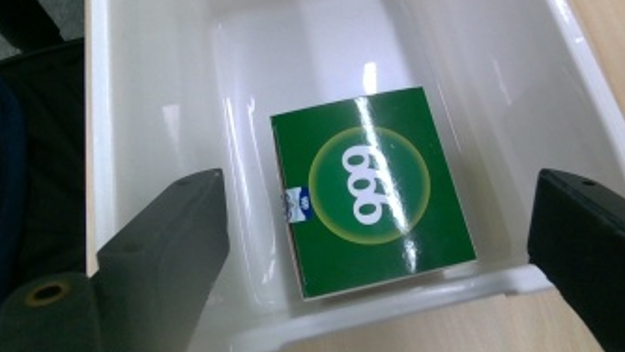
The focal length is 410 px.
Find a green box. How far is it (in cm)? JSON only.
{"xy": [377, 223], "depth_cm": 17.4}
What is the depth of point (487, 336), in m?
0.236
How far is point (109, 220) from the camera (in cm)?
13.0
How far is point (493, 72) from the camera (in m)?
0.209
